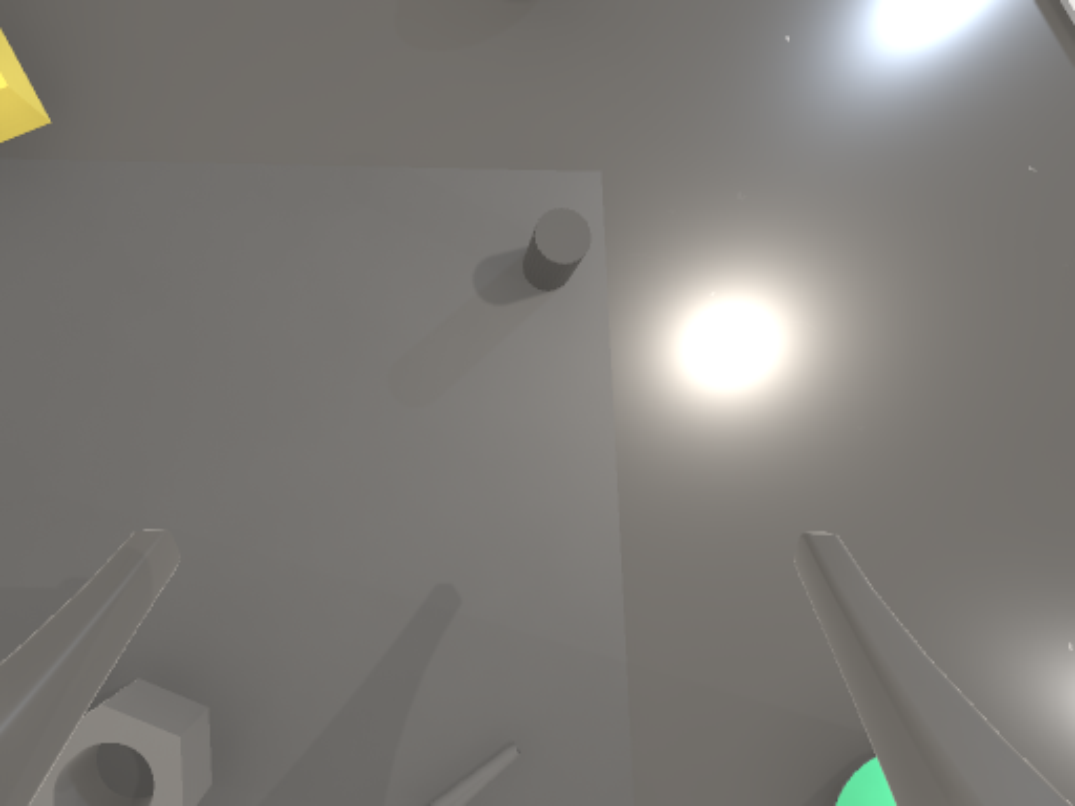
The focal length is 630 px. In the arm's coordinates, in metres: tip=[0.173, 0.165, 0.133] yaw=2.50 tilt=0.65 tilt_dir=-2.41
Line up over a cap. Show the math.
Cap: pixel (555, 248)
Spot straight below the gripper: (468, 502)
Error right in the image ≈ 0.023 m
Error up in the image ≈ 0.076 m
Image right, in the arm's axes = (cos(yaw), sin(yaw)) = (cos(2.50), sin(2.50)) = (-0.801, 0.598)
Image up, in the arm's axes = (-sin(yaw), cos(yaw)) = (-0.598, -0.801)
Move = error right × image right + error up × image up = 0.023 × (-0.801, 0.598) + 0.076 × (-0.598, -0.801) = (-0.064, -0.047) m
Goal = tip + move = (0.173, 0.165) + (-0.064, -0.047) = (0.109, 0.118) m
Distance to move = √((-0.064)² + (-0.047)²) = 0.079 m
Lined up before moving (within 0.02 m)? 0.079 ≥ 0.02, so no
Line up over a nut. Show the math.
Nut: pixel (148, 729)
Spot straight below the gripper: (468, 502)
Error right in the image ≈ -0.086 m
Error up in the image ≈ -0.058 m
Image right, in the arm's axes = (cos(yaw), sin(yaw)) = (cos(2.50), sin(2.50)) = (-0.801, 0.598)
Image up, in the arm's axes = (-sin(yaw), cos(yaw)) = (-0.598, -0.801)
Move = error right × image right + error up × image up = -0.086 × (-0.801, 0.598) + (-0.058) × (-0.598, -0.801) = (0.104, -0.005) m
Goal = tip + move = (0.173, 0.165) + (0.104, -0.005) = (0.277, 0.160) m
Distance to move = √(0.104² + (-0.005)²) = 0.104 m
Lined up before moving (within 0.02 m)? 0.104 ≥ 0.02, so no
